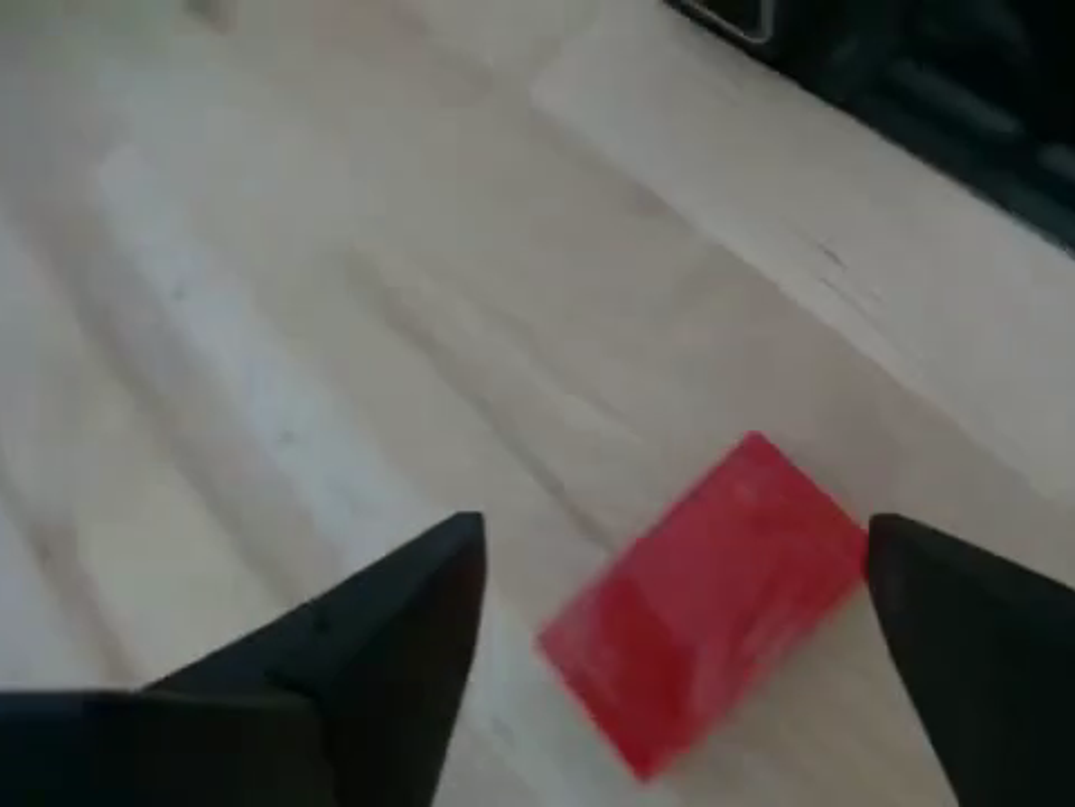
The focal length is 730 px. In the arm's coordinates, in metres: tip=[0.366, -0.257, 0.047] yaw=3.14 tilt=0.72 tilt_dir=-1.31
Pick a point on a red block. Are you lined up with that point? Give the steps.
Red block: pixel (711, 604)
Spot straight below the gripper: (697, 567)
Gap right in the picture ≈ 0.002 m
Gap up in the picture ≈ -0.007 m
Picture right, in the arm's axes = (cos(yaw), sin(yaw)) = (cos(3.14), sin(3.14)) = (-1.000, 0.002)
Picture up, in the arm's axes = (-sin(yaw), cos(yaw)) = (-0.002, -1.000)
Move = gap right × picture right + gap up × picture up = 0.002 × (-1.000, 0.002) + (-0.007) × (-0.002, -1.000) = (-0.002, 0.007) m
Goal = tip + move = (0.366, -0.257) + (-0.002, 0.007) = (0.364, -0.250) m
Distance to move = √((-0.002)² + 0.007²) = 0.007 m
Lined up (within 0.02 m)? 0.007 < 0.02, so yes
